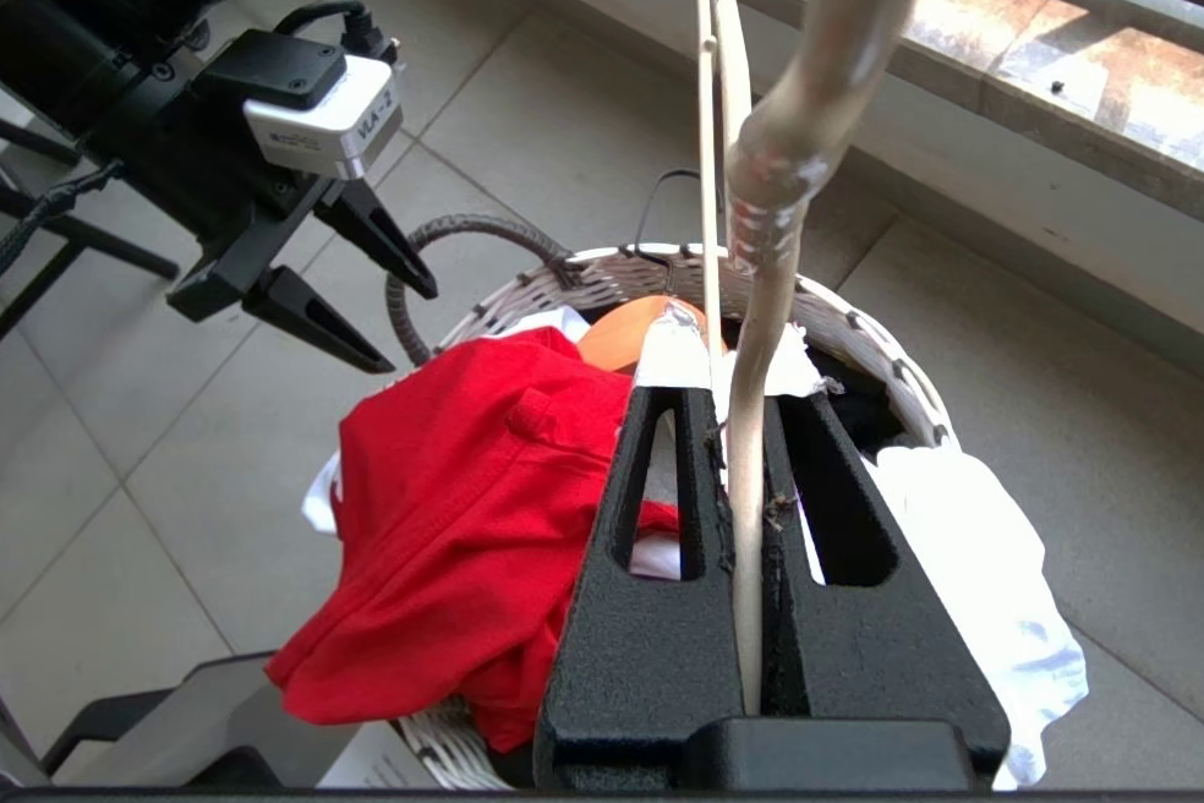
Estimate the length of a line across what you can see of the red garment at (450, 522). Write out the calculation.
Real size ~ 19.5 cm
Edges: (395, 716), (503, 339)
Apparent size = sqrt((503 - 395)**2 + (716 - 339)**2) = 392 px
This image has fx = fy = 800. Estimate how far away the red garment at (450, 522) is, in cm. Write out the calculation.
Distance = focal length * real size / apparent size = 800 * 19.5 / 392 = 39.8 cm
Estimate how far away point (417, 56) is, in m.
1.105
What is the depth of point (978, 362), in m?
0.733
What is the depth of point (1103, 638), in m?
0.636
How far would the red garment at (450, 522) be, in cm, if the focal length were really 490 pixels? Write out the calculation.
Distance = focal length * real size / apparent size = 490 * 19.5 / 392 = 24.4 cm
